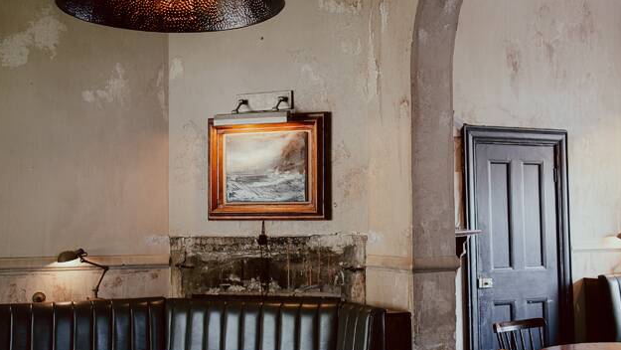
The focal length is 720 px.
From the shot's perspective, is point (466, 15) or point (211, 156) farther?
point (466, 15)

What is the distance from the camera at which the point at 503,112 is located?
647cm

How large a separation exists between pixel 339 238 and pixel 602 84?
347 cm

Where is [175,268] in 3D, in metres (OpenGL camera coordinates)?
(-1.02, -0.71, -5.40)

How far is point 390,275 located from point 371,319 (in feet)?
1.86

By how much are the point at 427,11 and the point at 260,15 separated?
1971 millimetres

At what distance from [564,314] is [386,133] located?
2.96m

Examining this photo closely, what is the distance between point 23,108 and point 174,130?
3.60ft

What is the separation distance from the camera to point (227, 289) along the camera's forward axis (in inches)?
208

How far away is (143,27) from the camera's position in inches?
119

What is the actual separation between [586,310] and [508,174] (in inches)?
59.9

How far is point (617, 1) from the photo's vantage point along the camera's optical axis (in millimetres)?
7118

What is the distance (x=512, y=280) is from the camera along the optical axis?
21.2 feet

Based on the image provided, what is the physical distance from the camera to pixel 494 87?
21.1 ft

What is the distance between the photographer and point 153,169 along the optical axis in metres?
5.44

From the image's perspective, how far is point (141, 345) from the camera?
467cm

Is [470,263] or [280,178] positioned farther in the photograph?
[470,263]

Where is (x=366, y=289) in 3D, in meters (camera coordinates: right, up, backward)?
(0.39, -0.80, -5.05)

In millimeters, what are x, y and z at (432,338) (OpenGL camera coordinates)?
(791, -1059, -4682)

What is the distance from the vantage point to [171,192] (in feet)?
18.0

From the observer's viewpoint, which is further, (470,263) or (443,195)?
(470,263)
